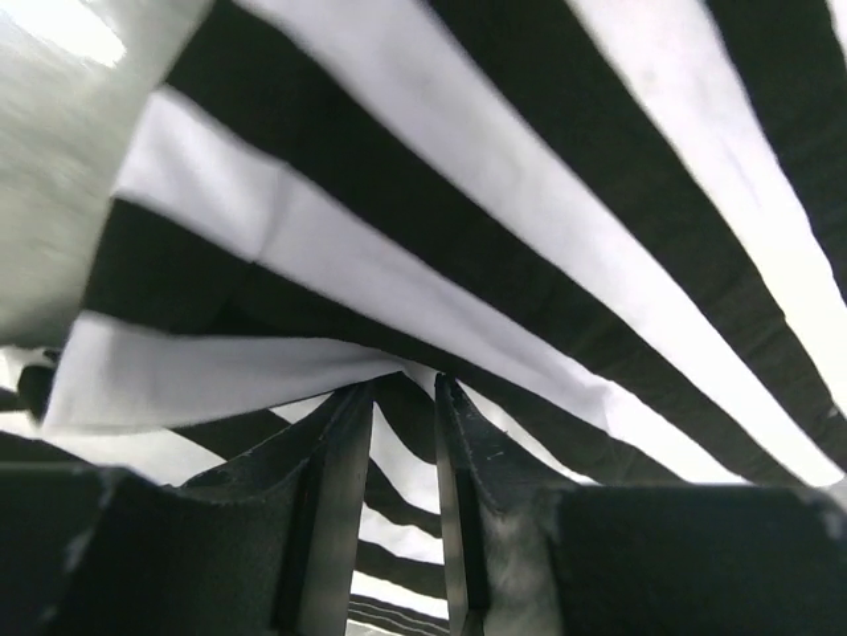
What advance is still needed to bring the fingertips level with the striped cloth @ [569, 206]?
0.025m

For the next grasp on the striped cloth @ [569, 206], shift left or shift right?
right

